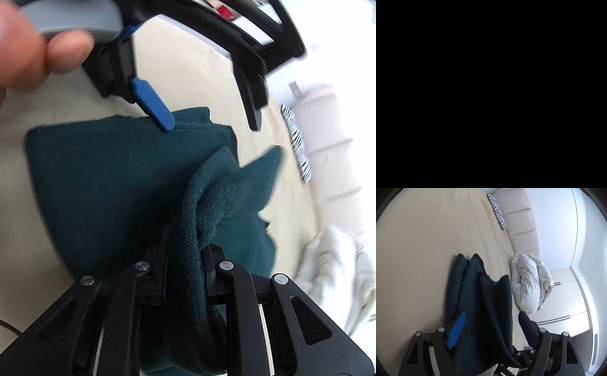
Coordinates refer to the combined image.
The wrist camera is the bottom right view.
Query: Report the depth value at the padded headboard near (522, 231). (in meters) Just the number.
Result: 1.33
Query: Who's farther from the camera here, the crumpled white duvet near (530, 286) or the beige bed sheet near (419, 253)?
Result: crumpled white duvet
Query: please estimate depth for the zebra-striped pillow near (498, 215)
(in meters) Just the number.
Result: 0.88
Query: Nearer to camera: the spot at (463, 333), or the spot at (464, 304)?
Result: spot at (463, 333)
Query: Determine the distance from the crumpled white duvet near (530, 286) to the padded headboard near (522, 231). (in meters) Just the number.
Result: 1.25
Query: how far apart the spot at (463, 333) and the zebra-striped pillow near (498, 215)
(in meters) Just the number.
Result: 1.29
